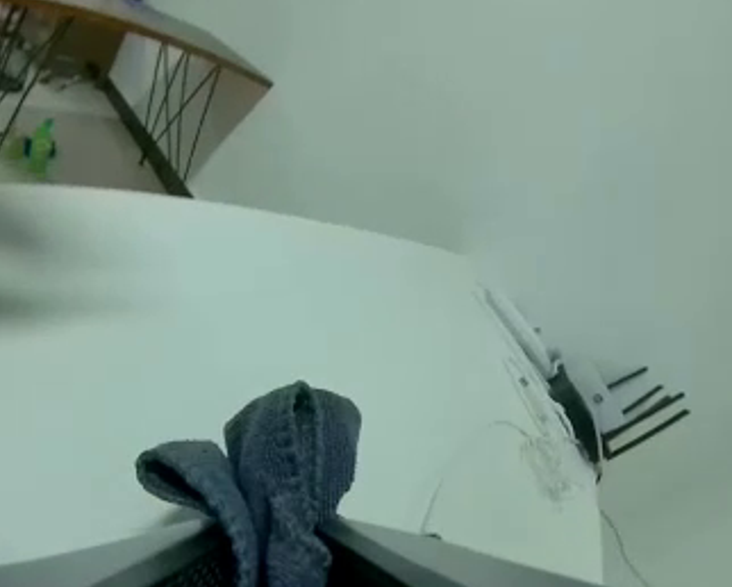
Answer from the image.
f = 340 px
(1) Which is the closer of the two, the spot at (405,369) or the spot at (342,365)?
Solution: spot at (342,365)
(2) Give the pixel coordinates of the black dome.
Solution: Not in this picture
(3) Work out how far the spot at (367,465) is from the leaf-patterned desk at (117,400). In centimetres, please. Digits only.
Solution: Not in frame
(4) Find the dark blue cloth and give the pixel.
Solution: (280,476)
